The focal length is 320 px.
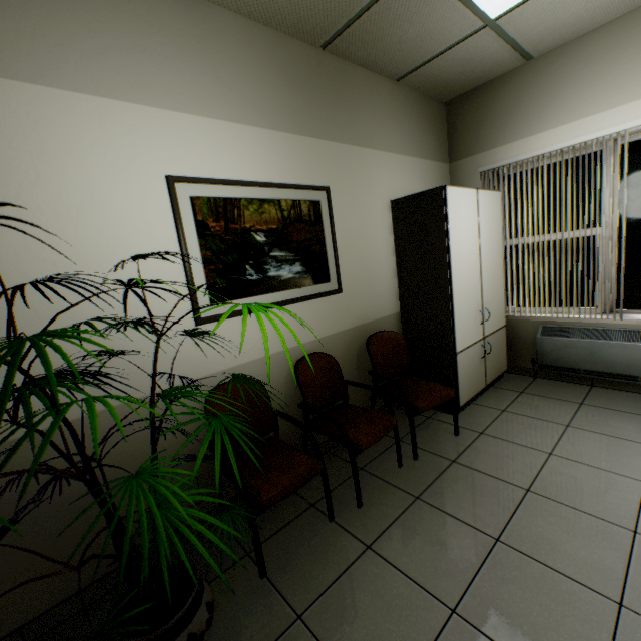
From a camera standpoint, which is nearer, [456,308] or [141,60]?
[141,60]

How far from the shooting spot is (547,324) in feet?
11.6

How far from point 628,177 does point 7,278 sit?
4.66 meters

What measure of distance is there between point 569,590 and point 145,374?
238 centimetres

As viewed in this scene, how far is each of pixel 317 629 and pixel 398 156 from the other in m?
3.68

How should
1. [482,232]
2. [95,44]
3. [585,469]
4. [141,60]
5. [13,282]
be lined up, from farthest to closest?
[482,232] → [585,469] → [141,60] → [95,44] → [13,282]

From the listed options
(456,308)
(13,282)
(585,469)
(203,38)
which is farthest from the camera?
(456,308)

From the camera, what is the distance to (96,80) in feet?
5.39

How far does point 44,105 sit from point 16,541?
81.5 inches

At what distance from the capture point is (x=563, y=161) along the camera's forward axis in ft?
10.2

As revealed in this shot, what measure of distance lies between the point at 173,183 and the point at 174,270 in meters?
0.51

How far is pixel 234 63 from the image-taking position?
83.3 inches

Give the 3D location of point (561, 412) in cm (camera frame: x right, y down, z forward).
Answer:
(220, 84, 293)

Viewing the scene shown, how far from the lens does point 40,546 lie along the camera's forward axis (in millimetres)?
1581

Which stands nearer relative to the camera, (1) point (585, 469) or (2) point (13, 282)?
(2) point (13, 282)

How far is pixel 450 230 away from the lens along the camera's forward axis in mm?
2791

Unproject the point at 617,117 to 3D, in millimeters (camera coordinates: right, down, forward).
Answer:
(2601, -1776, 2807)

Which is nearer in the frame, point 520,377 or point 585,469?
point 585,469

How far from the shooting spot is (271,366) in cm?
241

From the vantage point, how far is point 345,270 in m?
2.87

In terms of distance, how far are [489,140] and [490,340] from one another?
7.29 ft

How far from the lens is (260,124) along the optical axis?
7.41 feet

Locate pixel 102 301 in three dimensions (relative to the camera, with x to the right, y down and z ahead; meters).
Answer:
(-1.16, -0.10, 1.70)
